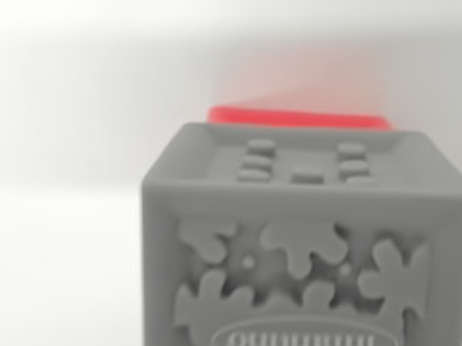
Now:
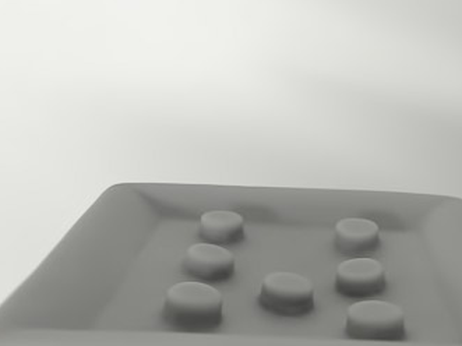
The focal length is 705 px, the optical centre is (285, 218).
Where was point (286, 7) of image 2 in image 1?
out of view
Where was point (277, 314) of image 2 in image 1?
moved
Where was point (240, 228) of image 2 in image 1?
moved
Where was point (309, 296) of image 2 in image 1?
moved
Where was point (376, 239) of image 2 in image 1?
moved
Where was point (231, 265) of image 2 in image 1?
moved
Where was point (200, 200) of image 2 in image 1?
moved
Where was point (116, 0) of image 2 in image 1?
out of view
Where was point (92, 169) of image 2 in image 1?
out of view
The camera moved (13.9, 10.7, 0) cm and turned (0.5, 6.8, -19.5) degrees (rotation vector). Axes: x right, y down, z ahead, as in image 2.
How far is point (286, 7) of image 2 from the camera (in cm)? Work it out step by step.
In image 1: out of view, so can't triangulate
Depth by eye ≈ 23.4 cm
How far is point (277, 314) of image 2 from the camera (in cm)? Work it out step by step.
In image 1: it moved, so can't triangulate
Depth by eye ≈ 7.9 cm
